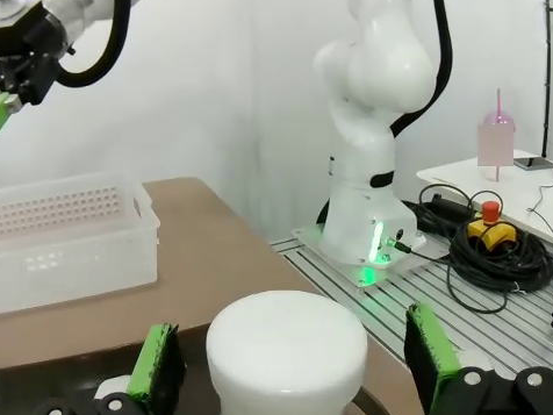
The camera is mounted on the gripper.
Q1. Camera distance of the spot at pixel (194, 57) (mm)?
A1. 1287 millimetres

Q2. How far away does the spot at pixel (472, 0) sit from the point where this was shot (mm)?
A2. 1694 millimetres

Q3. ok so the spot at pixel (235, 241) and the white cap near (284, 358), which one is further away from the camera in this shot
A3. the spot at pixel (235, 241)

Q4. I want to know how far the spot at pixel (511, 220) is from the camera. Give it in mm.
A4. 812 millimetres

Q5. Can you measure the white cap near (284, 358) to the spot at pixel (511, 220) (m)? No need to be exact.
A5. 0.86 metres

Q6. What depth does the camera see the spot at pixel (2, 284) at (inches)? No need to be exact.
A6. 14 inches

